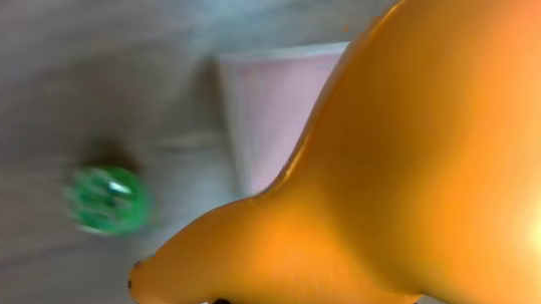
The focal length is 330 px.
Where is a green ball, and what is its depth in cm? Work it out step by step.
Pixel: (105, 198)
Edge pixels: (106, 166), (110, 235)
Span in pixels = √((110 - 106)² + (235 - 166)²) = 69 px
Physical span ≈ 5.4 cm
Depth = focal length × physical span / span in pixels = 330 × 5.4 / 69 = 25.8 cm
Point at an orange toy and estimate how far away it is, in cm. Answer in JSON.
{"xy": [416, 181], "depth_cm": 6.5}
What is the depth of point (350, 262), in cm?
7.3
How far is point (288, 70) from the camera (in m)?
0.285
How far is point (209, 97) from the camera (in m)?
0.270
